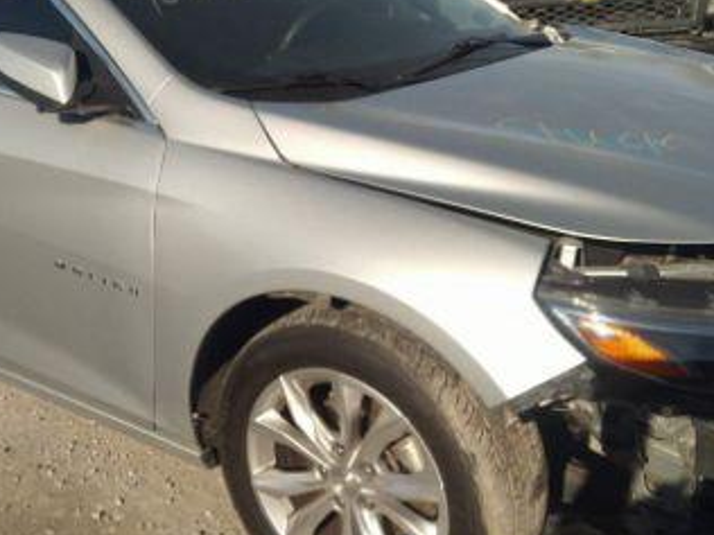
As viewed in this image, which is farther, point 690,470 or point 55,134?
point 55,134

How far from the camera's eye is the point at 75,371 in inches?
127

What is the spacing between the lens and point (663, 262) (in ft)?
8.50

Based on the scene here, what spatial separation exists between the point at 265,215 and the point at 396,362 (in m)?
0.46

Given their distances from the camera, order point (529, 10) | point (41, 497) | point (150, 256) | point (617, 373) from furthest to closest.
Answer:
1. point (529, 10)
2. point (41, 497)
3. point (150, 256)
4. point (617, 373)

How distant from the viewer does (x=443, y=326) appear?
248 centimetres

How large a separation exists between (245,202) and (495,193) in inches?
22.9

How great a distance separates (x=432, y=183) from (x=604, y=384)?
0.58 meters

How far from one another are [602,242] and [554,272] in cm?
11

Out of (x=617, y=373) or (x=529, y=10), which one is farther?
(x=529, y=10)

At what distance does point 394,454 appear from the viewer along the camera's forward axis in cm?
274

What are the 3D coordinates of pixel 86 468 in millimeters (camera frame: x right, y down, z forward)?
(-819, 609, 3595)

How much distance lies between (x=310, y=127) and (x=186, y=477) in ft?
4.19

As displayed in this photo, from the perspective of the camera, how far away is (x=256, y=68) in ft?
10.2

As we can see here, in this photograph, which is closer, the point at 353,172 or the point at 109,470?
the point at 353,172

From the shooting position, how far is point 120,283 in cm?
299

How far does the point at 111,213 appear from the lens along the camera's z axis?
2961mm

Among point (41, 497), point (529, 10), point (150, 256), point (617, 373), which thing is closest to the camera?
point (617, 373)

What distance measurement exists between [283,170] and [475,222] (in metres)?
0.49

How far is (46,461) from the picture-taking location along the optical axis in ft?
11.9

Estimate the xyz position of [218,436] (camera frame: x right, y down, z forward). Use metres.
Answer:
(-0.35, 0.43, 3.02)

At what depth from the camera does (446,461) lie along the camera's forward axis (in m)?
2.55

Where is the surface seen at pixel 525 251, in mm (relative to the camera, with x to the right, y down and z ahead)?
(345, -33, 2479)
